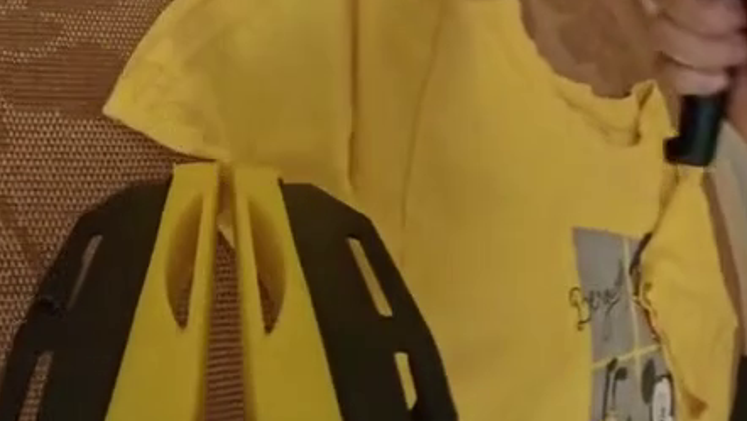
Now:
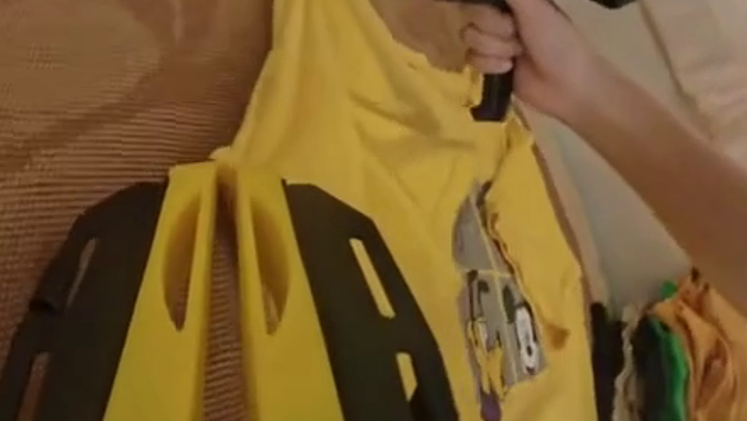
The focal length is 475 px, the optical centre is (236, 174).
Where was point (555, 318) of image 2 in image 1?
[696, 387]
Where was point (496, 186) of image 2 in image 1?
[655, 239]
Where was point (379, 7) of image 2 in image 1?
[530, 24]
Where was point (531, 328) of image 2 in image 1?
[669, 400]
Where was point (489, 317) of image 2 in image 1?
[622, 406]
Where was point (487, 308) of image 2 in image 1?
[622, 398]
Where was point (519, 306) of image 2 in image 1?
[660, 379]
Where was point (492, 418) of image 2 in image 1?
out of view
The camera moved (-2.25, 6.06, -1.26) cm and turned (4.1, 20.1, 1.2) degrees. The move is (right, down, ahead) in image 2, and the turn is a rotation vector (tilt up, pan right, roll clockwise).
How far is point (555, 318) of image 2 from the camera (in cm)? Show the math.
Same point in image 1: (696, 387)
Lens distortion: too large to triangulate
Estimated depth ~ 40.5 cm
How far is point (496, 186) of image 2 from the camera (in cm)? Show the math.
Same point in image 1: (655, 239)
Lens distortion: too large to triangulate
Estimated depth ~ 42.3 cm
